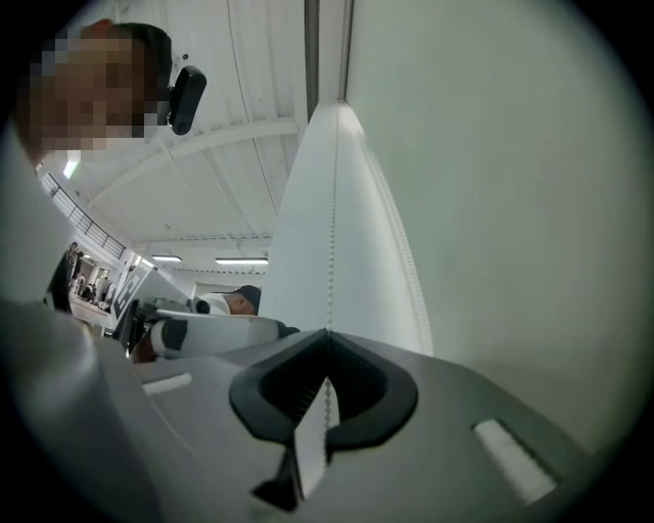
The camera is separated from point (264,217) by 2270 mm.
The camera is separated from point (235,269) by 3522 mm.
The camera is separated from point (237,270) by 3553 mm.
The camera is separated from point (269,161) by 1477 mm.
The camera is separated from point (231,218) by 2251 mm.
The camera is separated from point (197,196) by 1794 mm.
